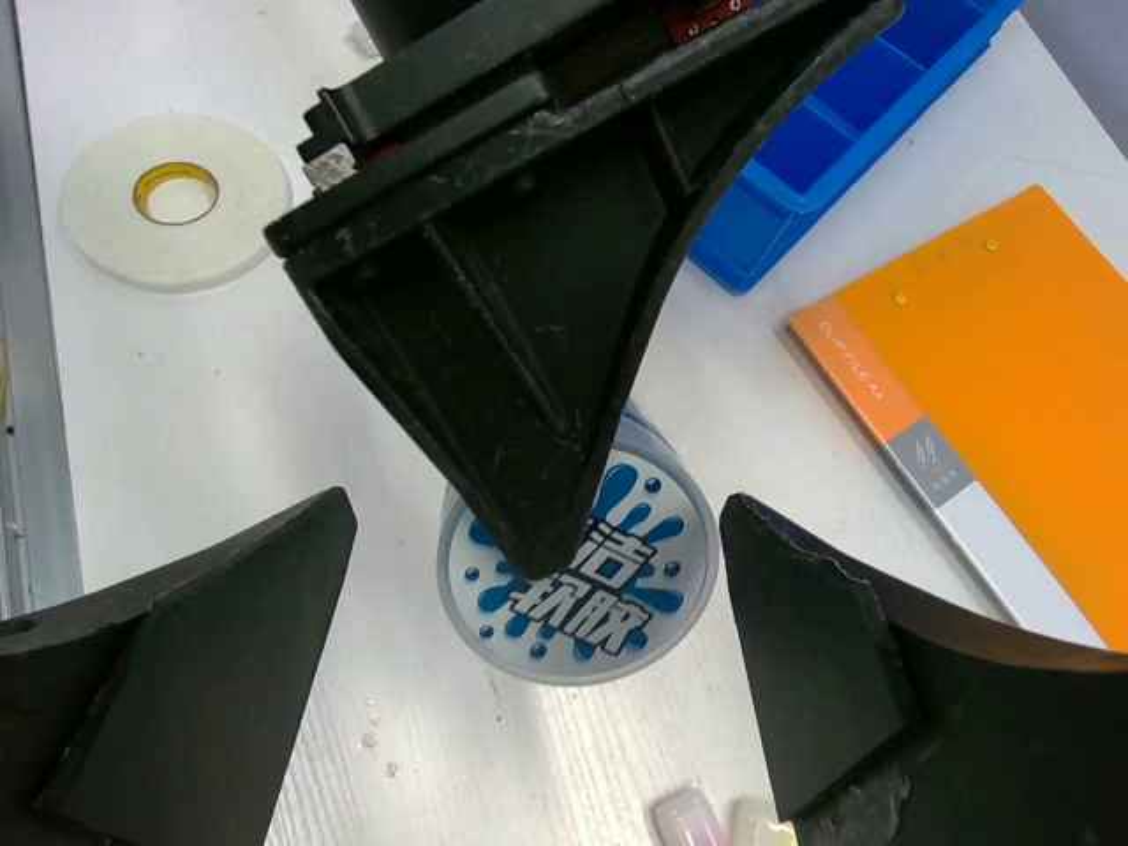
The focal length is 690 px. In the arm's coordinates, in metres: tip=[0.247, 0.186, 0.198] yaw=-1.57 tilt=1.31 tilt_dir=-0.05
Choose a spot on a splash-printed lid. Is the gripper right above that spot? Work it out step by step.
Splash-printed lid: at (589, 624)
Spot straight below the gripper: (535, 510)
Gap right in the picture ≈ 0.016 m
Gap up in the picture ≈ -0.021 m
Picture right, in the arm's axes = (cos(yaw), sin(yaw)) = (cos(-1.57), sin(-1.57)) = (0.001, -1.000)
Picture up, in the arm's axes = (-sin(yaw), cos(yaw)) = (1.000, 0.001)
Move = gap right · picture right + gap up · picture up = 0.016 · (0.001, -1.000) + (-0.021) · (1.000, 0.001) = (-0.021, -0.016) m
New position = tip + move = (0.247, 0.186) + (-0.021, -0.016) = (0.226, 0.170) m
Length of the move = √((-0.021)² + (-0.016)²) = 0.026 m
Lined up (within 0.02 m)? 0.026 ≥ 0.02, so no
